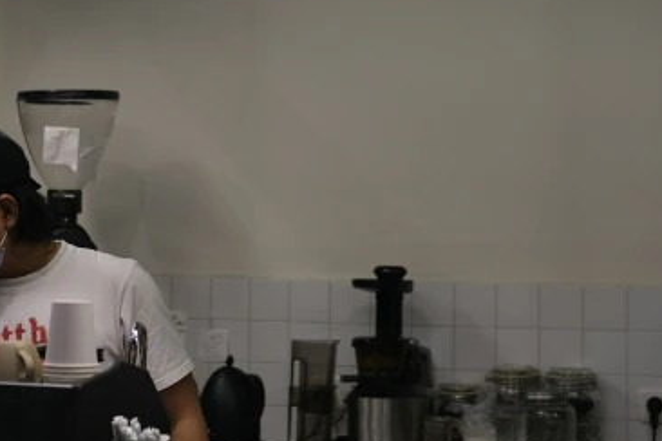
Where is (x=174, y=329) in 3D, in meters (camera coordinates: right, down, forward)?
(-0.33, 0.23, 3.59)

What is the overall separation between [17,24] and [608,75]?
194cm

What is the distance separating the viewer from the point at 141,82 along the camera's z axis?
5.37m

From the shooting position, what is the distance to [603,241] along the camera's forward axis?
499 cm

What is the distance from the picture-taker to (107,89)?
5.39 meters

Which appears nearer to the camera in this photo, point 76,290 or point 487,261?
point 76,290

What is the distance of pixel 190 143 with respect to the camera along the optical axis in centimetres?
532

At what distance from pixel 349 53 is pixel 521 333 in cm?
99

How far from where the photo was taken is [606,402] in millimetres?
4955

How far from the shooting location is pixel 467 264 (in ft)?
16.7

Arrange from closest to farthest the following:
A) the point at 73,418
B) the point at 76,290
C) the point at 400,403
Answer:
the point at 73,418, the point at 76,290, the point at 400,403

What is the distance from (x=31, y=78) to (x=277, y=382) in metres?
1.30

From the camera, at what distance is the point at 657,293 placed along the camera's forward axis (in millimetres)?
4916

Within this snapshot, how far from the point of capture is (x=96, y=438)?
2.68 m

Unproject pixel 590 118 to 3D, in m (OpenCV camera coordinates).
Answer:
(0.76, -0.30, 4.98)

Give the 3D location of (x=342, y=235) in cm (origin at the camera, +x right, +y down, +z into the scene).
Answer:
(4, 5, 519)

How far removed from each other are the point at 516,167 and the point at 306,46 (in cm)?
75

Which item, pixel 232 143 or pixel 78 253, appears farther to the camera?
pixel 232 143

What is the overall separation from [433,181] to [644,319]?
736 mm

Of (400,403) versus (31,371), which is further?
(400,403)

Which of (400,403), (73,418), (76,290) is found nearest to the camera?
(73,418)

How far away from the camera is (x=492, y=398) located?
4915mm

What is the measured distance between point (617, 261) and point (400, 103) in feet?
2.61
